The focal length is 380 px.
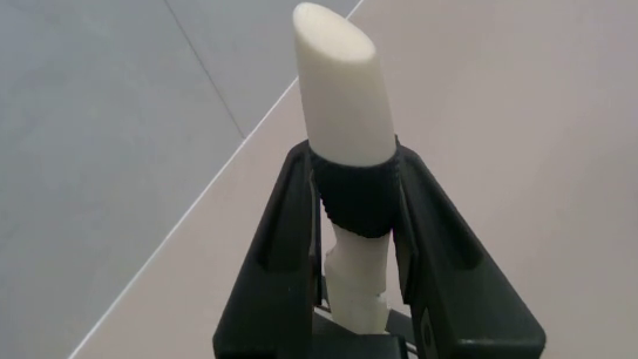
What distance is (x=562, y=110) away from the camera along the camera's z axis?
0.51 metres

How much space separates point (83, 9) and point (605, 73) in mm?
680

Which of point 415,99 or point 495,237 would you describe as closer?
point 495,237

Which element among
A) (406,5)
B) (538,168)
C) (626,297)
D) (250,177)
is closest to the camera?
(626,297)

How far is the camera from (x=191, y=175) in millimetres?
581

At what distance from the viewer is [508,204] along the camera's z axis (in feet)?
1.45

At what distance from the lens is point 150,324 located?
46.9 cm

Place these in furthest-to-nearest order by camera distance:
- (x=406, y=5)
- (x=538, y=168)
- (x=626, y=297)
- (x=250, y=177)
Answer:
(x=406, y=5), (x=250, y=177), (x=538, y=168), (x=626, y=297)

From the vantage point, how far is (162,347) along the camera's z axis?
444 millimetres

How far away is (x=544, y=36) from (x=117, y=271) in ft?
2.46

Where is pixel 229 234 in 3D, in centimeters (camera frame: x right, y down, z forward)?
(-12.3, 7.5, 53.2)

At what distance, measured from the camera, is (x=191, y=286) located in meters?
0.49

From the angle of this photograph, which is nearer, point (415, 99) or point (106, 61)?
point (106, 61)

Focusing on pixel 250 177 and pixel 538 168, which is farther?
pixel 250 177

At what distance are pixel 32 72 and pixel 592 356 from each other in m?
0.59

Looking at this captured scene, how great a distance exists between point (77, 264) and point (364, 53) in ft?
1.67

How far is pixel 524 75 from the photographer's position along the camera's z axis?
58.0 centimetres

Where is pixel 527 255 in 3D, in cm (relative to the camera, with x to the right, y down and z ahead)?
(21.9, 7.9, 39.7)

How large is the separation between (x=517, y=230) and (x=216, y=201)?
409mm

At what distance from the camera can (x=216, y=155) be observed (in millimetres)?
615

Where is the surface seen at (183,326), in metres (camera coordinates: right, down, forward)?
(-0.160, 0.174, 0.455)

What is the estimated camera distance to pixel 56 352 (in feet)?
1.53

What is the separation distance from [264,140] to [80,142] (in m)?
0.28
